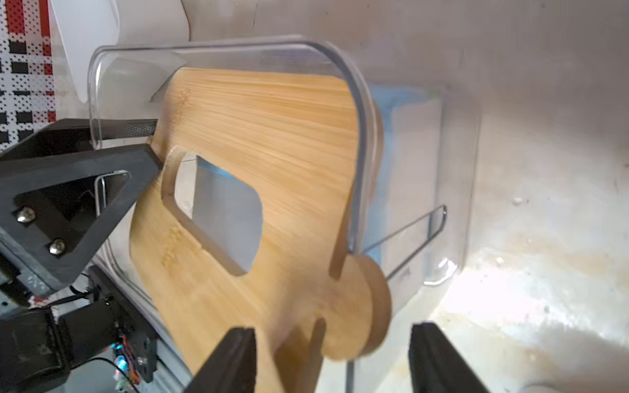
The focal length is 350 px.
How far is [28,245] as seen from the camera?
18.4 centimetres

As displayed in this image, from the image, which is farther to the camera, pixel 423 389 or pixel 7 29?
pixel 7 29

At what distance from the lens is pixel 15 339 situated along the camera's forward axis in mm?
410

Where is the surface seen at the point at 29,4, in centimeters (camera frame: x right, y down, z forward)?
(-48.2, -30.5, 57.3)

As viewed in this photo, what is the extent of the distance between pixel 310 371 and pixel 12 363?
45.2 centimetres

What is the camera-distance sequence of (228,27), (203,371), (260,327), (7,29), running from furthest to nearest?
(7,29), (228,27), (260,327), (203,371)

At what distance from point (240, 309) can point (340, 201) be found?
2.30 inches

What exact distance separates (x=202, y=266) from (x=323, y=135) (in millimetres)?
83

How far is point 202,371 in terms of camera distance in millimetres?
85

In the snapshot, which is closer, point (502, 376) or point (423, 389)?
point (423, 389)

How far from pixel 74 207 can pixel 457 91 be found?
221 mm

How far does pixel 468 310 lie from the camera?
0.190 meters

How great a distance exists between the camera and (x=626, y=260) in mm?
141

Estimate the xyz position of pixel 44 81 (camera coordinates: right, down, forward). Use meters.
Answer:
(-0.486, -0.197, 0.625)

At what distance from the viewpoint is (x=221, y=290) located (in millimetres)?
138

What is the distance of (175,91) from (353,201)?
5.38 inches

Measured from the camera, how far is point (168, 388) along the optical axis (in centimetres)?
45.6

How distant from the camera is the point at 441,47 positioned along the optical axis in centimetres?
16.9

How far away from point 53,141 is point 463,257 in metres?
0.257

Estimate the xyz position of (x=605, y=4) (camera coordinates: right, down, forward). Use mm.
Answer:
(116, -71, 126)

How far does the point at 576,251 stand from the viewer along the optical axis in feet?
0.497

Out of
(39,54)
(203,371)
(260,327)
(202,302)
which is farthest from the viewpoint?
(39,54)
